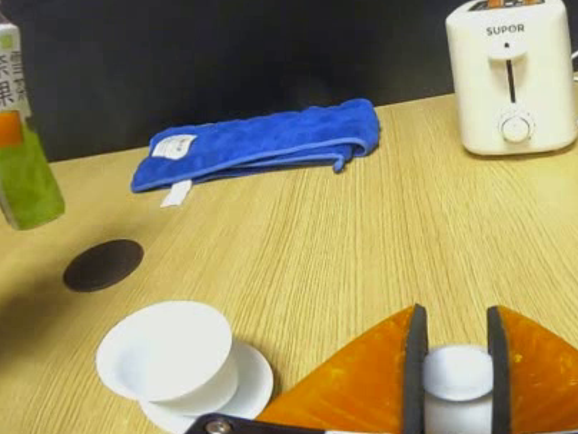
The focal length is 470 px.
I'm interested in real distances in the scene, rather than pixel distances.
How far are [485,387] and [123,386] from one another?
17.7 centimetres

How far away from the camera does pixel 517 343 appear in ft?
0.381

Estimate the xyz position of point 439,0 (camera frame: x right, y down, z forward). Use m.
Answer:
(0.200, -0.343, 0.552)

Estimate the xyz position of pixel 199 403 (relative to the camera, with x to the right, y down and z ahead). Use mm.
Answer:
(-50, 103, 206)

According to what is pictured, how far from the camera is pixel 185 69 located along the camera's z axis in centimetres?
70.2

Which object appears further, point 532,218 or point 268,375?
point 532,218

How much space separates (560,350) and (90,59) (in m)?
0.813

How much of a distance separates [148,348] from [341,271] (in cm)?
16.9

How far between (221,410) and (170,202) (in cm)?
39.1

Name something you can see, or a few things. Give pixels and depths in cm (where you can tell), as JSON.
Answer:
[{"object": "lid", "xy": [458, 374], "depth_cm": 11.8}, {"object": "bottle", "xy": [27, 184]}, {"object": "coaster", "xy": [103, 265], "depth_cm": 45.4}]

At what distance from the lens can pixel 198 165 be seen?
61.7 centimetres

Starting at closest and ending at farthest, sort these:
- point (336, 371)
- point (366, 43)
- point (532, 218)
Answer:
point (336, 371)
point (532, 218)
point (366, 43)

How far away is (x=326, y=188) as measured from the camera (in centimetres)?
50.1

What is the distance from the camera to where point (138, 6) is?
64.3 cm

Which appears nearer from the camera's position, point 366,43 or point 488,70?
point 488,70

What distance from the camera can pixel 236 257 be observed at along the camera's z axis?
16.39 inches

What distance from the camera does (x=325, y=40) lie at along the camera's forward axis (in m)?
0.630

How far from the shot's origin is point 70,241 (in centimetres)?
52.8
